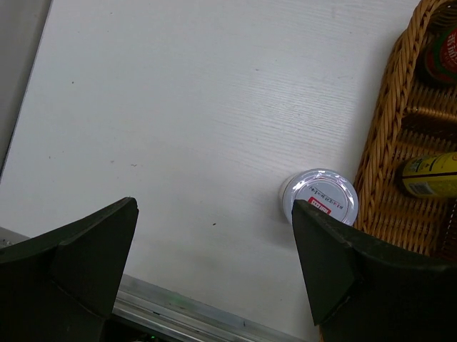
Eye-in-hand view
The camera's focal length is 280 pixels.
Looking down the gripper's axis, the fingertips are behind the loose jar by 5.3 centimeters.
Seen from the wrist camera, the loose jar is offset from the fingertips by 8.6 centimeters right.
